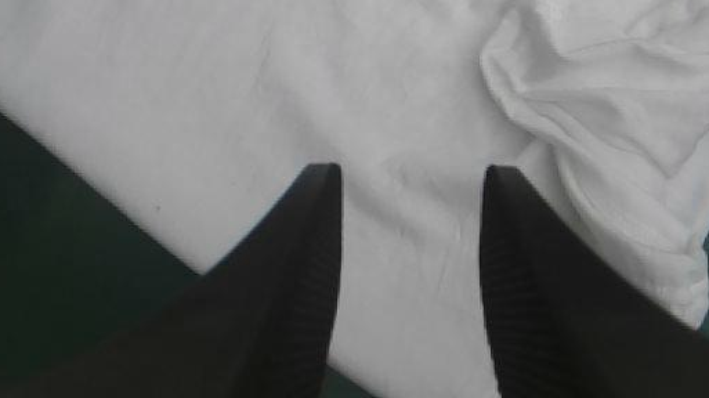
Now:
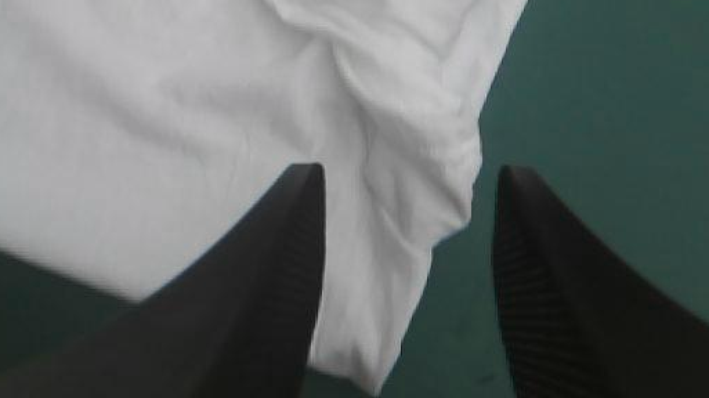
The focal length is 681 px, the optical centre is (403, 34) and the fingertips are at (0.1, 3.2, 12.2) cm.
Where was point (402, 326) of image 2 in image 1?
out of view
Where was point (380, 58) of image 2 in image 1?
[607, 174]
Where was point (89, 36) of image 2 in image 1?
[329, 108]
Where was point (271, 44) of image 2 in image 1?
[492, 138]
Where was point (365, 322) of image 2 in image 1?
out of view
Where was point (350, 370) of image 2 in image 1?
out of view
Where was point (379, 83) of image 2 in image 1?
[604, 201]
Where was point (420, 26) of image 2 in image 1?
[652, 145]
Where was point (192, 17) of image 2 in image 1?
[421, 100]
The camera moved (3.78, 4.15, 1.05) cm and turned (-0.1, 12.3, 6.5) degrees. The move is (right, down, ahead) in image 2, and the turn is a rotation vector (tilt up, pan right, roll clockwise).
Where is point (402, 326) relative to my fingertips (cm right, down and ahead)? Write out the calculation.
Match in image 1: out of view, so can't triangulate
Depth ≈ 27.0 cm
Right of the camera = (x - centre x) · depth / focal length = (402 - 403) · 27.0 / 681 = 0.0 cm
Down from the camera = (y - centre y) · depth / focal length = (326 - 34) · 27.0 / 681 = 11.6 cm
Offset = (right, down, depth) - fingertips = (0.0, 11.6, 27.0) - (0.1, 3.2, 12.2) = (-0.1, 8.4, 14.8) cm
Would the fingertips close on that exact spot? no
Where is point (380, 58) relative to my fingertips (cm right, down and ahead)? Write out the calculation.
Match in image 1: (607, 174)
Lens distortion: small
With the camera's turn undone = (607, 174) rotated by (0.1, -12.3, -6.5) degrees = (469, 152)
Disparity in y = 152 - 58 = 94 px
Pixels from centre = 152 - 34 = 118 px
Depth = (focal length · move down - pixels from centre · move ahead) / disparity = (681 · 4.15 - 118 · 1.05) / 94 = (2826.15 - 123.9) / 94 = 2702.25 / 94 = 28.7 cm
Right of the camera = (x - centre x) · depth / focal length = (380 - 403) · 28.7 / 681 = -1.0 cm
Down from the camera = (y - centre y) · depth / focal length = (58 - 34) · 28.7 / 681 = 1.0 cm
Offset = (right, down, depth) - fingertips = (-1.0, 1.0, 28.7) - (0.1, 3.2, 12.2) = (-1.1, -2.2, 16.5) cm
Would the fingertips close on that exact spot? no
